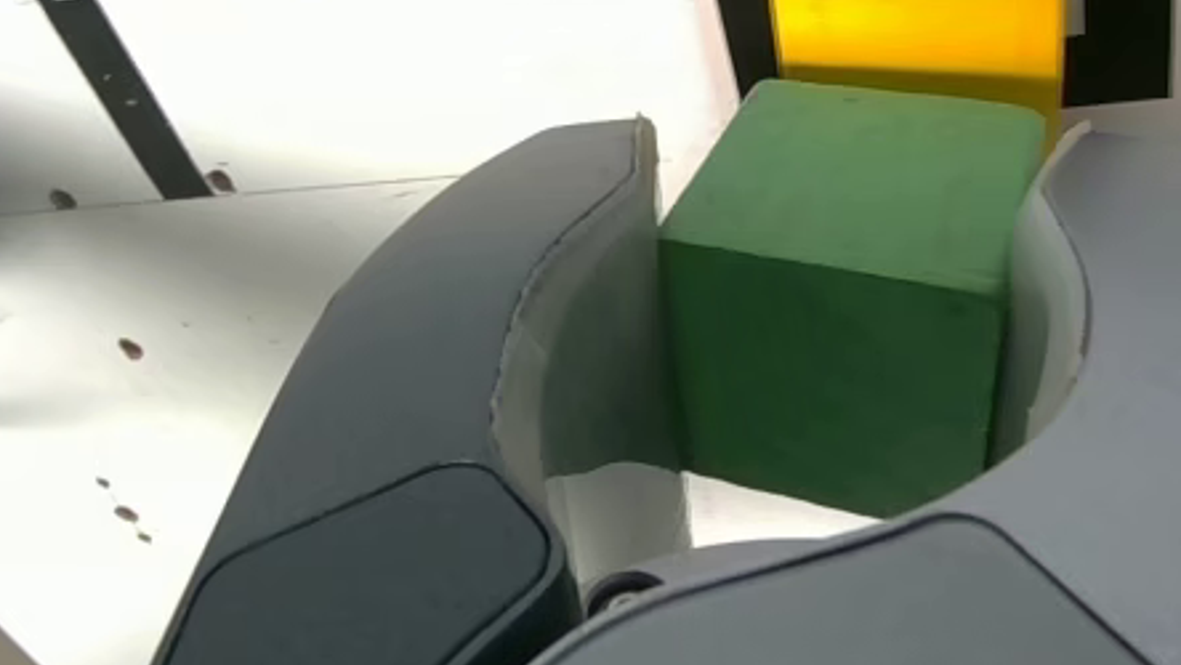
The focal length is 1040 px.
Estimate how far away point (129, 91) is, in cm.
29.9
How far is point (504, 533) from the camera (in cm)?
7.0
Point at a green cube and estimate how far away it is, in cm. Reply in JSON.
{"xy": [836, 246], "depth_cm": 11.0}
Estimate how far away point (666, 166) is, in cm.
27.3
